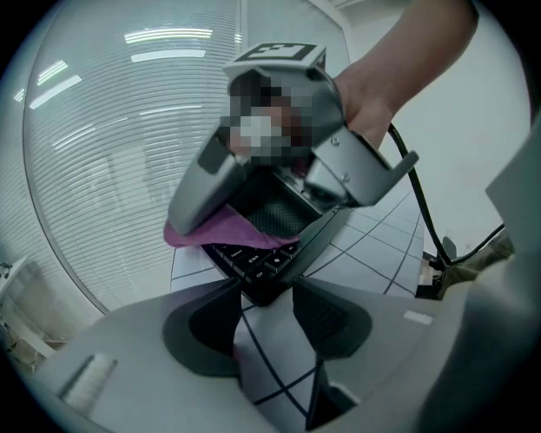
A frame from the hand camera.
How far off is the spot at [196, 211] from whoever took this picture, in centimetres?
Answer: about 10 centimetres
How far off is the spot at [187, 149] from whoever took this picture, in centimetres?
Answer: about 43 centimetres
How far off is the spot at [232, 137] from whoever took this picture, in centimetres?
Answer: about 8 centimetres
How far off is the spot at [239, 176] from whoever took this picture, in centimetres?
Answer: about 9 centimetres
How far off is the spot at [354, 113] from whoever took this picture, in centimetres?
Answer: about 8 centimetres
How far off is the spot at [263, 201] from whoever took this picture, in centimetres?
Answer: about 12 centimetres
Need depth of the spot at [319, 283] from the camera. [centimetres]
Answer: about 6 centimetres
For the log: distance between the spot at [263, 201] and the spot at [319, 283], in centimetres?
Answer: about 8 centimetres
